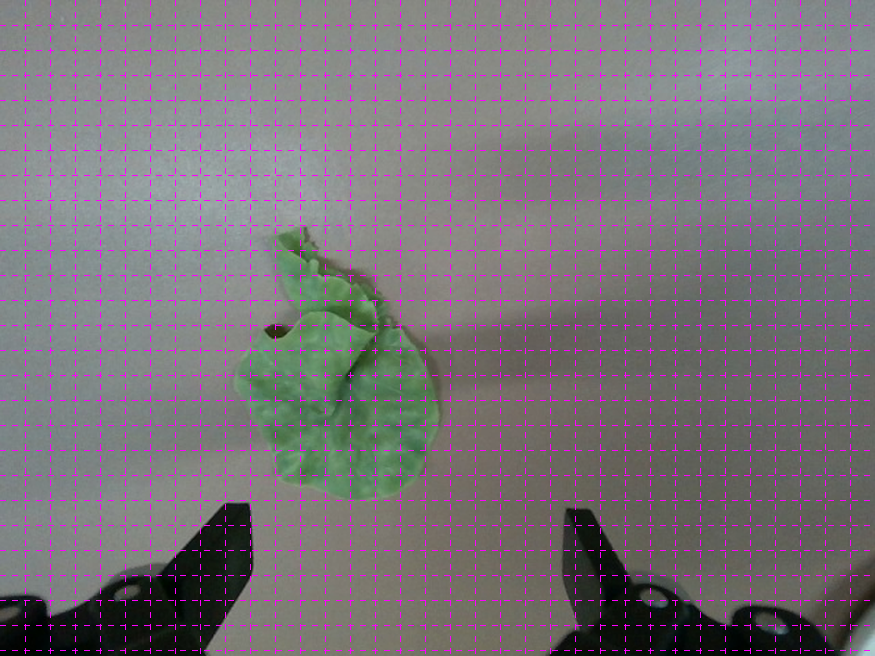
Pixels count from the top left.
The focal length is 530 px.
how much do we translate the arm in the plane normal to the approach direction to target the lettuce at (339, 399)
4cm to the left, 2cm up

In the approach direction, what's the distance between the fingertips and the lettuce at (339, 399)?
12cm

